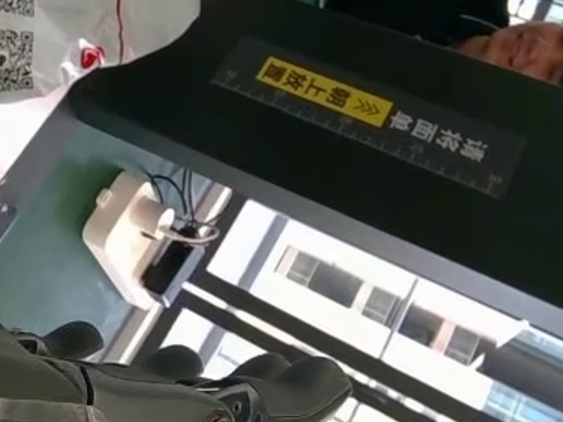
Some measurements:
Measured from the camera, pixel (361,130) is 44.5 cm away.
The depth of pixel (351,186) is 43.0 cm.
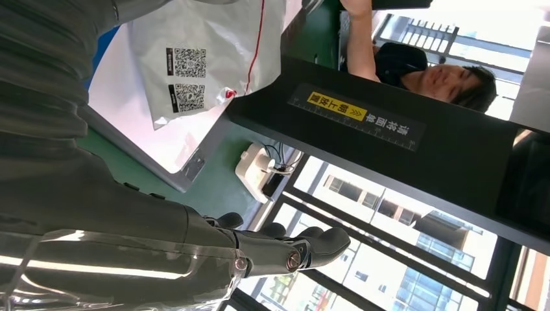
Measured from the camera, pixel (340,220) is 321.4 cm away.
The depth of pixel (505,151) is 35.7 cm.
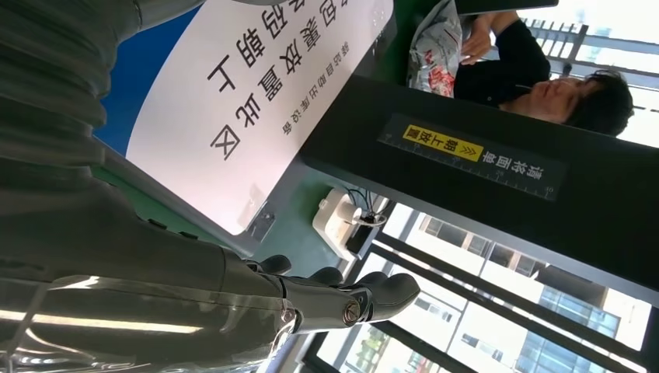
Measured from the camera, pixel (630,243) is 30.4 cm away.
The depth of pixel (622,212) is 31.6 cm.
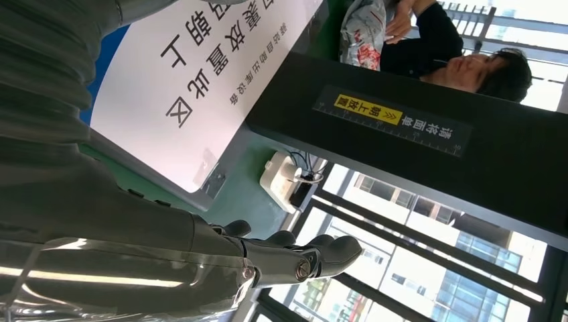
Measured from the camera, pixel (547,194) is 30.8 cm away.
The depth of pixel (542,172) is 31.5 cm.
